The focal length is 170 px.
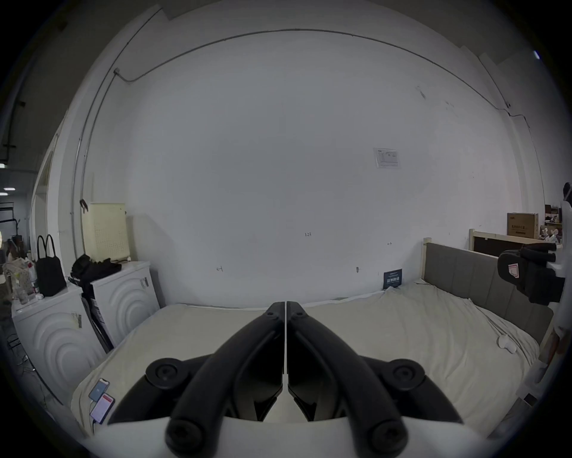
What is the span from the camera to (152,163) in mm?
1079

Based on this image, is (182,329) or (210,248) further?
(210,248)

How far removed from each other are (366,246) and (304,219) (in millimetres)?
485

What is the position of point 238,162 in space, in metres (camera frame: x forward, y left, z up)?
(1.079, 0.331, 0.464)

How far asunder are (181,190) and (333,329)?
1341 mm

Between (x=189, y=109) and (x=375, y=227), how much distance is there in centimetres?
176.0

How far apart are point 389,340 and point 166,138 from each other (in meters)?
1.993

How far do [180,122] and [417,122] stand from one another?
6.833 feet

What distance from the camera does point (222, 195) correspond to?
3.593 ft

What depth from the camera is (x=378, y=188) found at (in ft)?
3.564

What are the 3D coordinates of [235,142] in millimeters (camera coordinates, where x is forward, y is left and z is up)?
(1069, 362, 616)

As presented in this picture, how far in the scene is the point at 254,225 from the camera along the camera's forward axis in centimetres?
110.8

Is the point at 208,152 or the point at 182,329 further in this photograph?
the point at 208,152

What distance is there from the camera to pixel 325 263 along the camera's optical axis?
44.05 inches

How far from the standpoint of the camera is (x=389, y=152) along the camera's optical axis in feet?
3.500

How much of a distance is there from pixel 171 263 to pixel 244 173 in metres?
0.906

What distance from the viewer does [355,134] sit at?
106.1 cm

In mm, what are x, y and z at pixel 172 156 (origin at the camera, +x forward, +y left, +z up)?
(1075, 907, 588)

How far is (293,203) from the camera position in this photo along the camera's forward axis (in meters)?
1.097

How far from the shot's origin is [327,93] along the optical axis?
103.7cm

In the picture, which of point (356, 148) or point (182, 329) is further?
point (356, 148)
